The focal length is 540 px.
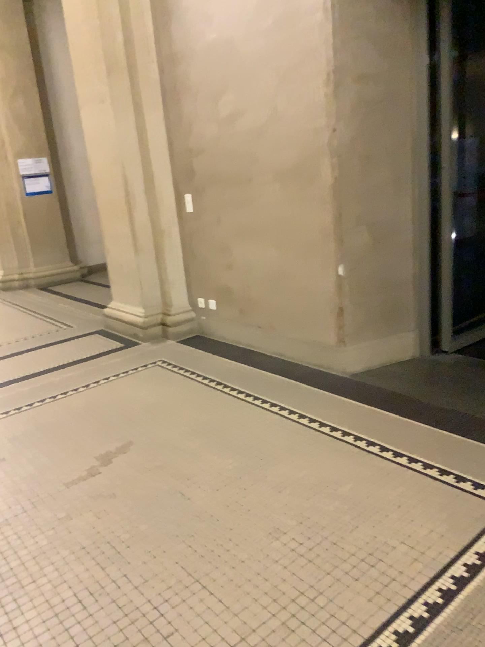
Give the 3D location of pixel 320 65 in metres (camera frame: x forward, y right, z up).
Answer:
(3.17, 0.47, 1.47)

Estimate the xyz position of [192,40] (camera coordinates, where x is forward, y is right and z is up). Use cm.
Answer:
(395, -36, 202)

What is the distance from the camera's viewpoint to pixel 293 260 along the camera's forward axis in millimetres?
3711

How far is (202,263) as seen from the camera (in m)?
4.56

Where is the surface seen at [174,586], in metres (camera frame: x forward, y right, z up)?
(1.89, -0.24, -0.95)

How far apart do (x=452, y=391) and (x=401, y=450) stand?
0.78 metres

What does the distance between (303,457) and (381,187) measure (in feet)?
5.97

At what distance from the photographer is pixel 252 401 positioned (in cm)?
335

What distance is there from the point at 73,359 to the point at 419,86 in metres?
3.24

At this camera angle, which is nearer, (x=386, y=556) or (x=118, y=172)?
(x=386, y=556)

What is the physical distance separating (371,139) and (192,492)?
7.69ft

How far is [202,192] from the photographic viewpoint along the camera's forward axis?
4.32 m

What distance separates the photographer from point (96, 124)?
4.61 metres

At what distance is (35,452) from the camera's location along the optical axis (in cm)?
296

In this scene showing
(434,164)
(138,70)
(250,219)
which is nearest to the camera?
(434,164)

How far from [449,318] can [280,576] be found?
2.50 meters

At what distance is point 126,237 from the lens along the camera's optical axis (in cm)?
482

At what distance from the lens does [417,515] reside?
2.13 m

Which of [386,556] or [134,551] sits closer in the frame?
[386,556]

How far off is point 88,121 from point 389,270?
2862 mm

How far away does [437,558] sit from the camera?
6.20ft

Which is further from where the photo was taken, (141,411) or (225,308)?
(225,308)

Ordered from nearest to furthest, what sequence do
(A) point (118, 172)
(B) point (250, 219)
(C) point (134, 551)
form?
1. (C) point (134, 551)
2. (B) point (250, 219)
3. (A) point (118, 172)
